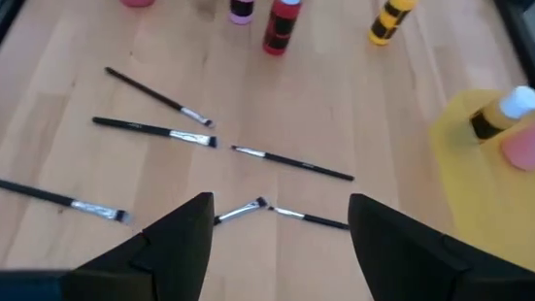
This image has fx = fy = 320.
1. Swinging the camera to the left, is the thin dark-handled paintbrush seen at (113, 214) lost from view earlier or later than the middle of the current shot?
Later
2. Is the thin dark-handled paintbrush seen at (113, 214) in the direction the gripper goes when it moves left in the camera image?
Yes
